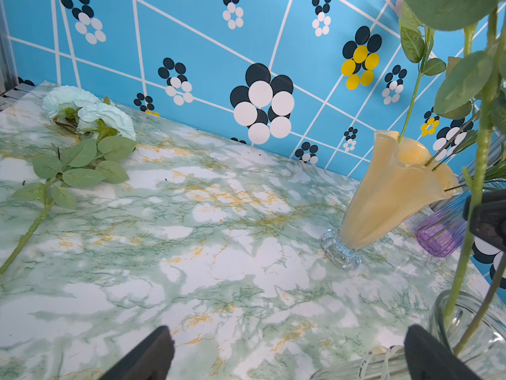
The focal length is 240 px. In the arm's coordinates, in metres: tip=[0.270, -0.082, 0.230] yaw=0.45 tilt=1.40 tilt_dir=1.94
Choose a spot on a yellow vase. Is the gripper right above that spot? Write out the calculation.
Yellow vase: pixel (386, 200)
Where the gripper would land: below the picture
Error right in the picture ≈ 0.194 m
Error up in the picture ≈ 0.245 m
Picture right, in the arm's axes = (cos(yaw), sin(yaw)) = (cos(0.45), sin(0.45)) = (0.900, 0.435)
Picture up, in the arm's axes = (-sin(yaw), cos(yaw)) = (-0.435, 0.900)
Move = error right * picture right + error up * picture up = 0.194 * (0.900, 0.435) + 0.245 * (-0.435, 0.900) = (0.068, 0.305) m
Goal = tip + move = (0.270, -0.082) + (0.068, 0.305) = (0.338, 0.223) m
Distance to move = sqrt(0.068^2 + 0.305^2) = 0.312 m
Lined up (within 0.02 m)? 0.312 >= 0.02, so no
